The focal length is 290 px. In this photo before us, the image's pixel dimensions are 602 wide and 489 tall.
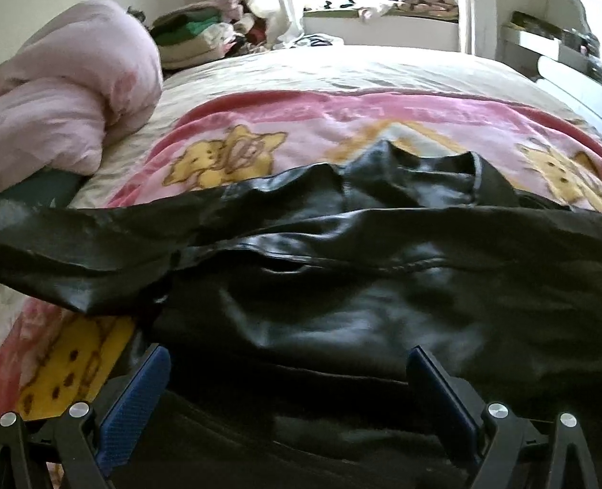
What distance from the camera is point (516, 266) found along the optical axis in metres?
0.20

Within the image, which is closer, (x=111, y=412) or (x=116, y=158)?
(x=111, y=412)

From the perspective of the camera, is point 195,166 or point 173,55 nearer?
point 195,166

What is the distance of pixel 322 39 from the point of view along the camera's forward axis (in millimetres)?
1977

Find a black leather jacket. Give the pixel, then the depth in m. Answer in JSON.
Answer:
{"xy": [386, 288], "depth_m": 0.205}

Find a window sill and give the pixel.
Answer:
(386, 15)

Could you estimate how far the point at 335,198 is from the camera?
0.29 metres

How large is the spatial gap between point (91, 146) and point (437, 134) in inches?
28.26

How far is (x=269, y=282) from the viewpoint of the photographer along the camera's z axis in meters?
0.20

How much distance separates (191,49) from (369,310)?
6.434 feet

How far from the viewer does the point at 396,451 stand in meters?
0.13

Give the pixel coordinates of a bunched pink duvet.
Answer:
(52, 97)

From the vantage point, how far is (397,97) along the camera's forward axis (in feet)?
1.77

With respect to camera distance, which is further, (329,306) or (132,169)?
(132,169)

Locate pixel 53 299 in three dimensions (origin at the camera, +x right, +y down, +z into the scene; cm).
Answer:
(-22.5, 4.5, 19.3)

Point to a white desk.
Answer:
(575,77)

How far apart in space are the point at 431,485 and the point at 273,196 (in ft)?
0.89

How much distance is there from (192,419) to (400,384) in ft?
0.43

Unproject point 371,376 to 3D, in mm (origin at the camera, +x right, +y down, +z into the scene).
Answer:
(42, 76, 155)

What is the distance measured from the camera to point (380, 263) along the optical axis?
0.21 meters

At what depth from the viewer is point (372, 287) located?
20.7cm

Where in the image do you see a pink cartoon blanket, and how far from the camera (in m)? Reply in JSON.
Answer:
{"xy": [243, 154], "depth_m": 0.419}
